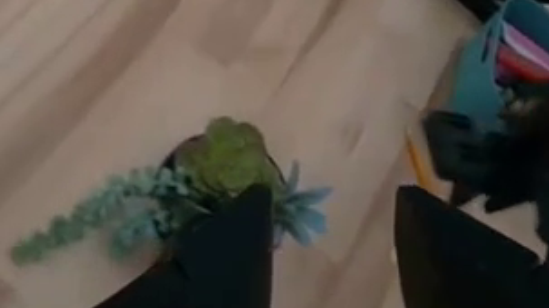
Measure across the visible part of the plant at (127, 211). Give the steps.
True span ≈ 13.3 cm
Opposite edges: (17, 262), (189, 184)
Span in the image = sqrt((189 - 17)^2 + (262 - 184)^2) = 189 px
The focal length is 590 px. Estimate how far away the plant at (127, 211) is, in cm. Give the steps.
Distance from the camera = focal length * true span / span in the image = 590 * 13.3 / 189 = 41.5 cm
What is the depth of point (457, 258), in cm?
7.6
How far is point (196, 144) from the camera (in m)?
0.42
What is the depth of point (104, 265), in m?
0.43
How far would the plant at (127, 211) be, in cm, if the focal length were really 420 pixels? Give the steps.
Distance from the camera = focal length * true span / span in the image = 420 * 13.3 / 189 = 29.6 cm
